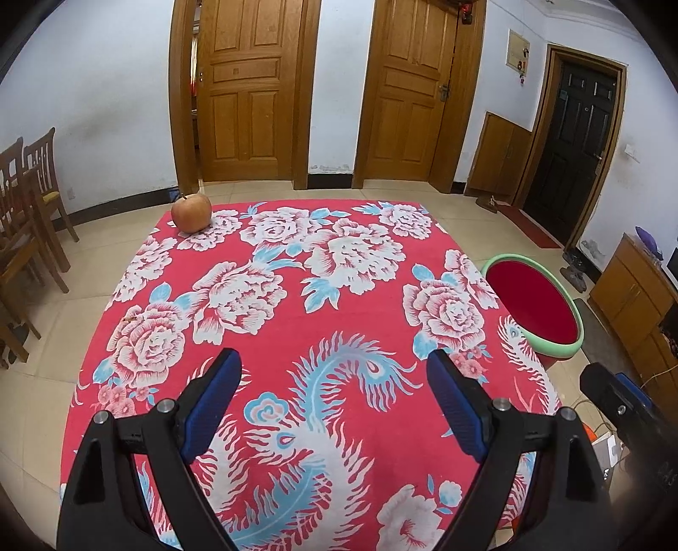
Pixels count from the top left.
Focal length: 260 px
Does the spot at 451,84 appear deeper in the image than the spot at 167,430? yep
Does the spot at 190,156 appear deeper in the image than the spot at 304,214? yep
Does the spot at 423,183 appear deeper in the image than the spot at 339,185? yep
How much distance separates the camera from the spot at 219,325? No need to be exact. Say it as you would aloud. twenty-six centimetres
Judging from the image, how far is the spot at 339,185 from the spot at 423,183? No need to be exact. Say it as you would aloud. ninety-one centimetres
